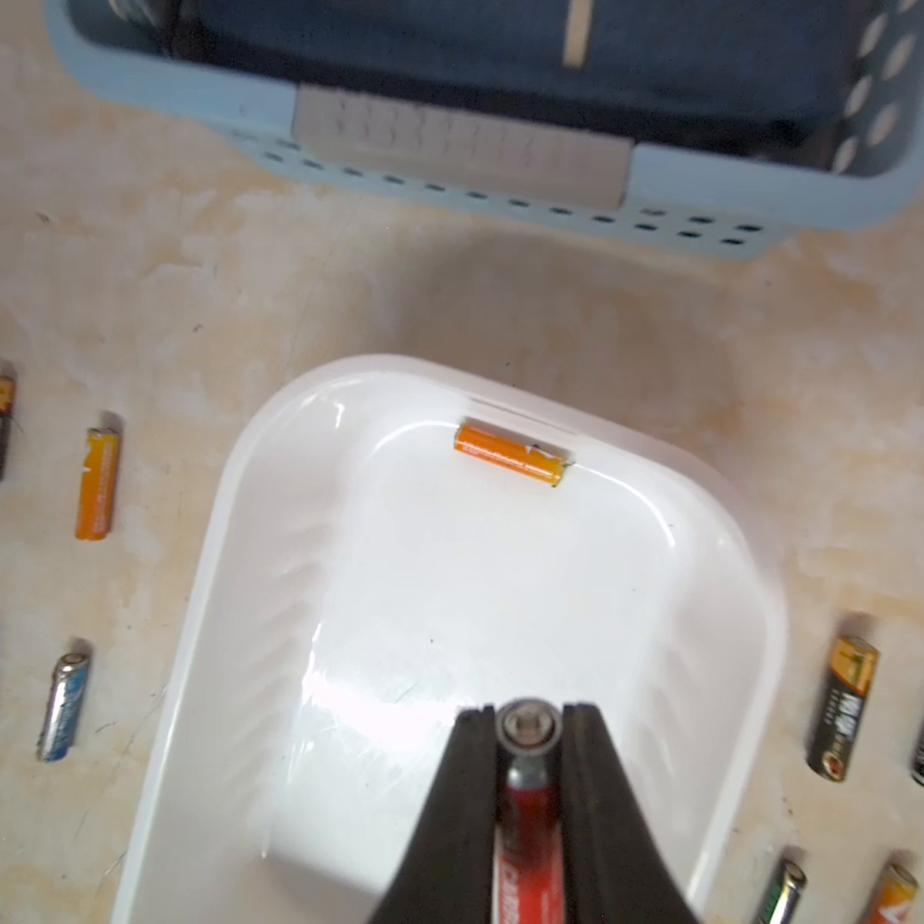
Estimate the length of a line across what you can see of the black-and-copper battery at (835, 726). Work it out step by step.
True size ≈ 5.1 cm
Edges: (822, 775), (859, 639)
Size in pixels = √((859 - 822)² + (775 - 639)²) = 141 px
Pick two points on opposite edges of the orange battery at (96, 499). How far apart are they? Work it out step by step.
True size ≈ 4.3 cm
Edges: (92, 540), (104, 429)
Size in pixels = √((104 - 92)² + (540 - 429)²) = 112 px
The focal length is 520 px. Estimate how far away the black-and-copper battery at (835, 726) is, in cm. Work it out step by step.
Depth = focal length × true size / size in pixels = 520 × 5.1 / 141 = 18.8 cm
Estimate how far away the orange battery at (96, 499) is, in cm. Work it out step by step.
Depth = focal length × true size / size in pixels = 520 × 4.3 / 112 = 20.0 cm
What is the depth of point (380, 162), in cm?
12.9
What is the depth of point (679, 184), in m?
0.120
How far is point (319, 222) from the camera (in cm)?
20.8
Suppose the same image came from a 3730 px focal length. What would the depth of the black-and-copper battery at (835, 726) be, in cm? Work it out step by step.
Depth = focal length × true size / size in pixels = 3730 × 5.1 / 141 = 134.9 cm
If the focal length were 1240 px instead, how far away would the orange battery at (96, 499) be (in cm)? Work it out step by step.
Depth = focal length × true size / size in pixels = 1240 × 4.3 / 112 = 47.6 cm
